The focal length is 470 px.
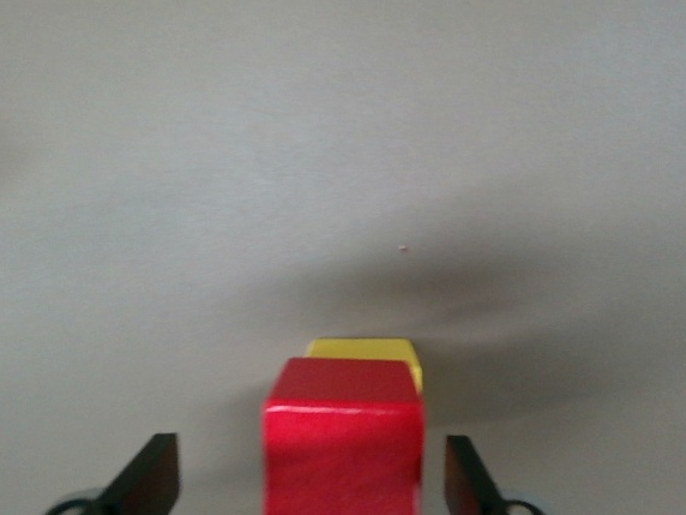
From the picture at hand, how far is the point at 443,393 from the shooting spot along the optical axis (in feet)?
0.77

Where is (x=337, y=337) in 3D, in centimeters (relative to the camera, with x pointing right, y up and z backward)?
(-0.3, -4.0, -23.3)

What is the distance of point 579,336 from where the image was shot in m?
0.23

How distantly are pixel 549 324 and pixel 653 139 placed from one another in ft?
0.33

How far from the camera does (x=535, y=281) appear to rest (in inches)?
8.96

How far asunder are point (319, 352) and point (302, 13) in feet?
0.52

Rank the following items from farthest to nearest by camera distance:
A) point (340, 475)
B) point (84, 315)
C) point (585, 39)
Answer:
point (84, 315) → point (585, 39) → point (340, 475)

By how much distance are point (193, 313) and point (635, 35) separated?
9.76 inches

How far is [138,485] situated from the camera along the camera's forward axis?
11.9 centimetres

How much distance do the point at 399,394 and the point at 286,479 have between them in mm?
45

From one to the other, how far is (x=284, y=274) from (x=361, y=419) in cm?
10.4

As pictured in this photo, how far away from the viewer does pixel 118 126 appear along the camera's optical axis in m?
0.23

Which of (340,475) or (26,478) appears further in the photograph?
(26,478)

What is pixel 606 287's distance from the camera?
22.7cm

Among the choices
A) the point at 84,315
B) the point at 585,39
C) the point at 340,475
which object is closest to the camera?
the point at 340,475

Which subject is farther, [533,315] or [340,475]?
[533,315]

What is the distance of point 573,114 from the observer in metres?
0.22

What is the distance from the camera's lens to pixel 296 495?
5.69 inches

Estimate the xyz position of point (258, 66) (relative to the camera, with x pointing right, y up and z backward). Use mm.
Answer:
(-40, 90, -222)

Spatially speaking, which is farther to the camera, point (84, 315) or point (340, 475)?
point (84, 315)

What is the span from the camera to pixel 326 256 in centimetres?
22.9

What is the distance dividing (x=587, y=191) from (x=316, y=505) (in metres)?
0.18

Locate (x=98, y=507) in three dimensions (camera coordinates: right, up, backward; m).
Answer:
(-0.058, -0.059, -0.107)
